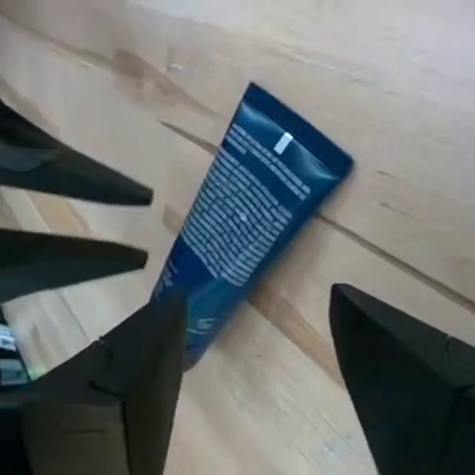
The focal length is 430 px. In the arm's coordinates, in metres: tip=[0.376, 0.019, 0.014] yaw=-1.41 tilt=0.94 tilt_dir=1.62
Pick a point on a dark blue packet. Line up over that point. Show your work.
Dark blue packet: at (279, 169)
Where the gripper would land: (326, 288)
Error right in the picture ≈ -0.016 m
Error up in the picture ≈ 0.033 m
Picture right, in the arm's axes = (cos(yaw), sin(yaw)) = (cos(-1.41), sin(-1.41)) = (0.160, -0.987)
Picture up, in the arm's axes = (-sin(yaw), cos(yaw)) = (0.987, 0.160)
Move = error right × picture right + error up × picture up = -0.016 × (0.160, -0.987) + 0.033 × (0.987, 0.160) = (0.030, 0.021) m
Goal = tip + move = (0.376, 0.019) + (0.030, 0.021) = (0.406, 0.040) m
Distance to move = √(0.030² + 0.021²) = 0.037 m
Lined up before moving (within 0.02 m)? 0.037 ≥ 0.02, so no
